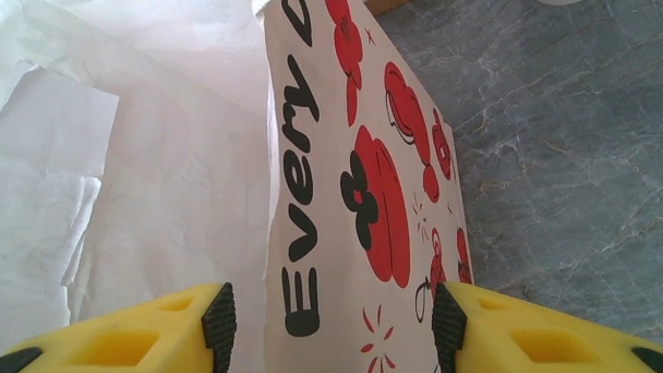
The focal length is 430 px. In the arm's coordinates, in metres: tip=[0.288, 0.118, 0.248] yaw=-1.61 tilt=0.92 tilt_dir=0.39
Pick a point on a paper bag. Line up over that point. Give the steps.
Paper bag: pixel (340, 316)
Going straight down, the gripper lands at: (333, 301)
Error right in the picture ≈ -0.004 m
Error up in the picture ≈ -0.004 m
Picture right, in the arm's axes = (cos(yaw), sin(yaw)) = (cos(-1.61), sin(-1.61)) = (-0.039, -0.999)
Picture up, in the arm's axes = (-sin(yaw), cos(yaw)) = (0.999, -0.039)
Move = error right * picture right + error up * picture up = -0.004 * (-0.039, -0.999) + (-0.004) * (0.999, -0.039) = (-0.004, 0.004) m
New position = tip + move = (0.288, 0.118) + (-0.004, 0.004) = (0.284, 0.122) m
Distance to move = sqrt((-0.004)^2 + 0.004^2) = 0.006 m
Lined up before moving (within 0.02 m)? 0.006 < 0.02, so yes
